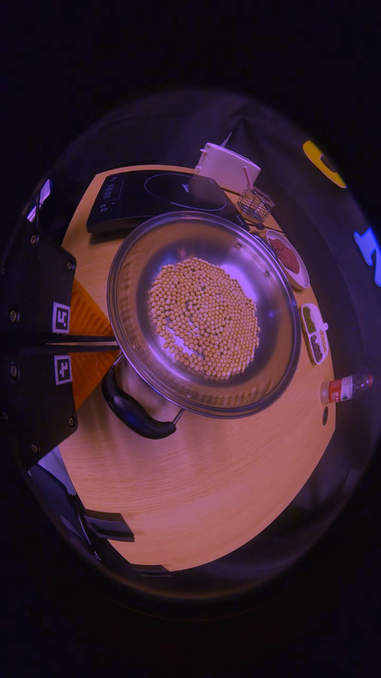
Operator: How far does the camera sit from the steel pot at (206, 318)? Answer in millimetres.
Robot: About 200 millimetres.
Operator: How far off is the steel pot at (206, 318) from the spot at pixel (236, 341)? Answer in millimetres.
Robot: About 52 millimetres.
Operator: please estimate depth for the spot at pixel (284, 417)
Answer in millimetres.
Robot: About 247 millimetres.
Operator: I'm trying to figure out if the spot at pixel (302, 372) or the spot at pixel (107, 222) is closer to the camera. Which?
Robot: The spot at pixel (107, 222).
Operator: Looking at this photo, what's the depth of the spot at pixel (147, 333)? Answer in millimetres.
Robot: About 171 millimetres.
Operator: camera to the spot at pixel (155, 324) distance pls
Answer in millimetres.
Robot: About 180 millimetres.
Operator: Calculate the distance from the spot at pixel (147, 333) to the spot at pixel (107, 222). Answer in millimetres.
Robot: About 197 millimetres.
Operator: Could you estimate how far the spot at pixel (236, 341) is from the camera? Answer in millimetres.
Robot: About 202 millimetres.
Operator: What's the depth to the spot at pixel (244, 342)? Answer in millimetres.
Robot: About 204 millimetres.
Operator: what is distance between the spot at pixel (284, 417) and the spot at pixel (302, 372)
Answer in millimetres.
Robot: About 121 millimetres.
